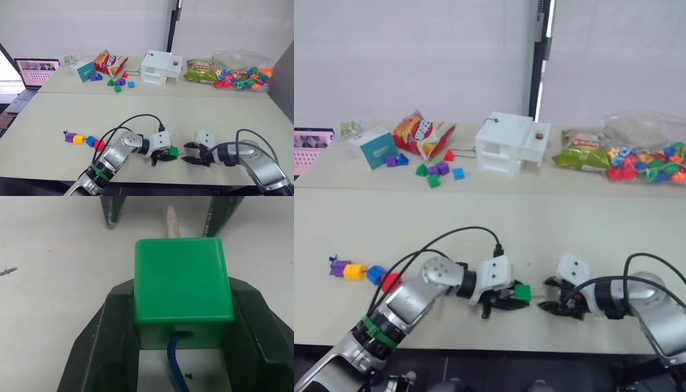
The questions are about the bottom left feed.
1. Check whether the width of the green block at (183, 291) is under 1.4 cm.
No
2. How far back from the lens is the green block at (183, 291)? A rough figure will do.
7 cm
